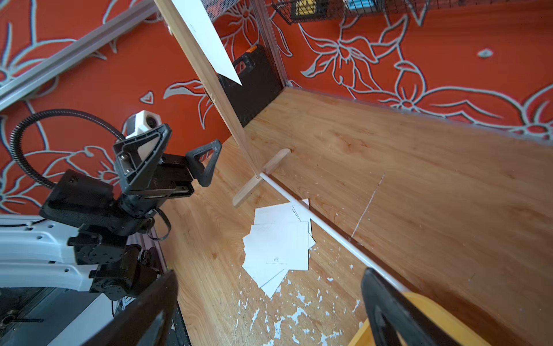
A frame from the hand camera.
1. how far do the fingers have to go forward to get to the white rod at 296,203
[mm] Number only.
318
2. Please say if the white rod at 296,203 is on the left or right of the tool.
right
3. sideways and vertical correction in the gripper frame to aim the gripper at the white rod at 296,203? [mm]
right 59; down 188
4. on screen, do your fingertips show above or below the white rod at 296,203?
below
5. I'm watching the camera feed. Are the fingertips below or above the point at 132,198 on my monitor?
below
